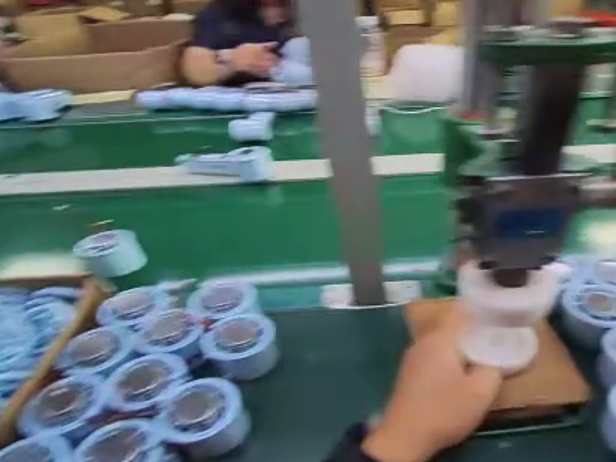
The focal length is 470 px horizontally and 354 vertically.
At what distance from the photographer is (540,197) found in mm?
229

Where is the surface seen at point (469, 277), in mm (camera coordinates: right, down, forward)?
(115, 42, 319)

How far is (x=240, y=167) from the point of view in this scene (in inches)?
30.63

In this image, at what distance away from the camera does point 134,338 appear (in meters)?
0.448

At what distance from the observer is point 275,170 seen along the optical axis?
0.766 meters

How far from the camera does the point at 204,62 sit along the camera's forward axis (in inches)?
48.95

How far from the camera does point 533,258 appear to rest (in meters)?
0.271

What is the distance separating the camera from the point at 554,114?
196 millimetres

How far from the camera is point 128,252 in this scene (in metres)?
0.614

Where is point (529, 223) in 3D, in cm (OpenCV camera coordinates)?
(12.5, -0.6, 24.9)

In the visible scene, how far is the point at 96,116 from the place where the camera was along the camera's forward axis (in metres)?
1.187
